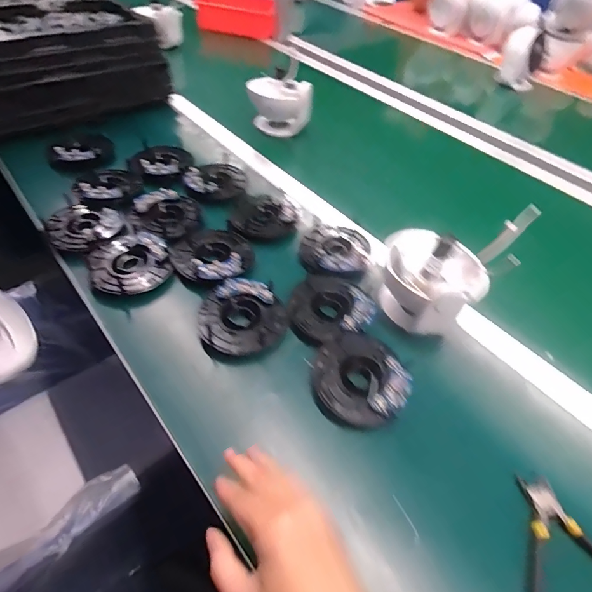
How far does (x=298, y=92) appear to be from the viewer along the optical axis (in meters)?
0.735

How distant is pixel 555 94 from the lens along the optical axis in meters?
1.203

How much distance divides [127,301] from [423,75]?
1.443m

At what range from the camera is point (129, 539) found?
48.3 centimetres

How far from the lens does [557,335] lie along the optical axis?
104.6 centimetres

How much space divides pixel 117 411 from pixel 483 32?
5.040 ft

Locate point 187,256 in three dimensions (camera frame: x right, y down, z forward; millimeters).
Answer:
(-146, -53, 520)

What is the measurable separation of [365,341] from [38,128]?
68.1 cm

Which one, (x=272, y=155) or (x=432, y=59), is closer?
(x=272, y=155)

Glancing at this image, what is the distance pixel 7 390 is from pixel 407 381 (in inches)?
29.74

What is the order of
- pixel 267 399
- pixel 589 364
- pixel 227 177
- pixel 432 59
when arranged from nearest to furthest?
pixel 267 399, pixel 227 177, pixel 589 364, pixel 432 59

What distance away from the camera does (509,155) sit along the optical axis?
0.858 m

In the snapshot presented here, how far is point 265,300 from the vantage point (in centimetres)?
47.3

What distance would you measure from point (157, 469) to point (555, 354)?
3.395 ft

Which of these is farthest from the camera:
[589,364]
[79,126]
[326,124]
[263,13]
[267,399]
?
[263,13]

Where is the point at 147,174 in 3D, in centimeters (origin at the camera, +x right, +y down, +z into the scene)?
(-23.7, -19.3, 61.8)

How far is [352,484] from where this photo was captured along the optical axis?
371mm

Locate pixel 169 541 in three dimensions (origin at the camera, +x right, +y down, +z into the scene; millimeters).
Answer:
(-156, 302, 479)

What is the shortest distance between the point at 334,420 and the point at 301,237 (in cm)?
27.4

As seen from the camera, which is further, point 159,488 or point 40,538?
point 159,488

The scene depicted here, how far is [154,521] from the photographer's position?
495 millimetres

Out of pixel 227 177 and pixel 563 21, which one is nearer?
pixel 227 177

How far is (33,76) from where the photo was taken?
25.73 inches
